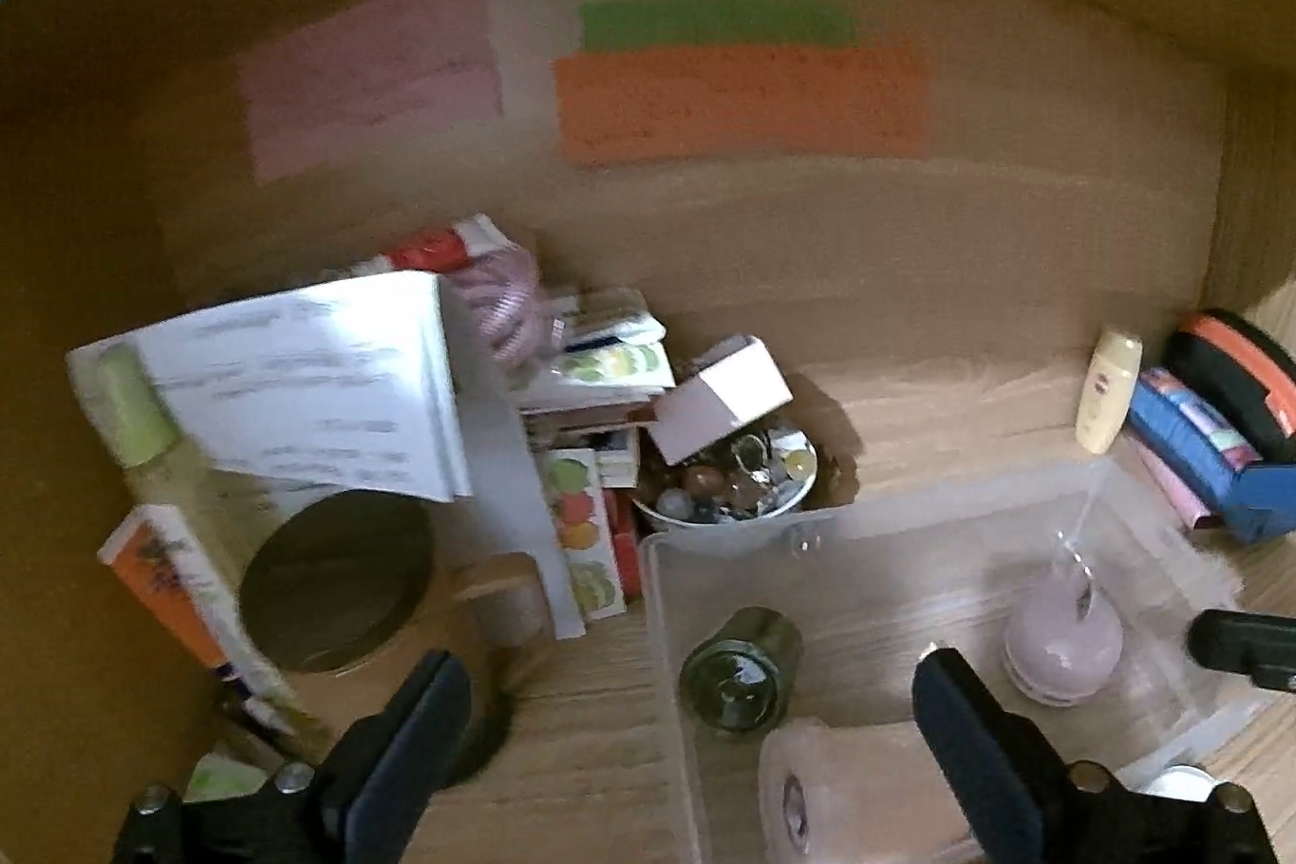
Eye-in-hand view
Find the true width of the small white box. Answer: 0.034 metres
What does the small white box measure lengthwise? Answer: 0.070 metres
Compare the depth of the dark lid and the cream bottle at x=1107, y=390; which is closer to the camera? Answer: the dark lid
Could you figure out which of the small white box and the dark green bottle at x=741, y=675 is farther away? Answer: the small white box
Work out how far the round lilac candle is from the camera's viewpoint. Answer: 0.221 metres
